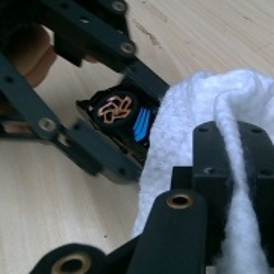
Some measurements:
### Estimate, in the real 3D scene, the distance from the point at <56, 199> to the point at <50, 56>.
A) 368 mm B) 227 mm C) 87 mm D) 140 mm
C) 87 mm

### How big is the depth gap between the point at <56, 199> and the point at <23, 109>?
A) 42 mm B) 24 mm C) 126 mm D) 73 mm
D) 73 mm

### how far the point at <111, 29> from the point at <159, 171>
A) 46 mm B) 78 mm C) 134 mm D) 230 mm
B) 78 mm

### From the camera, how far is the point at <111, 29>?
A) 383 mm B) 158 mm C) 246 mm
B) 158 mm

